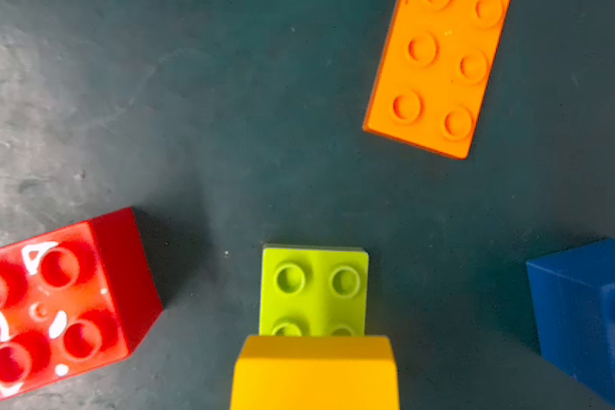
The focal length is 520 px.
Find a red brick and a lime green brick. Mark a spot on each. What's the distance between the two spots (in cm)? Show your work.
Red brick: pixel (50, 305), depth ≈ 11.9 cm
Lime green brick: pixel (313, 284), depth ≈ 15.4 cm
Gap across the image ≈ 6.2 cm
Depth gap = 15.4 - 11.9 = 3.5 cm
Distance = sqrt(gap across the image^2 + depth gap^2) = sqrt(6.2^2 + 3.5^2) = 7.1 cm
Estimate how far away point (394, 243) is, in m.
0.169
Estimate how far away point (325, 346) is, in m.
0.108
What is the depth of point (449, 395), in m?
0.172
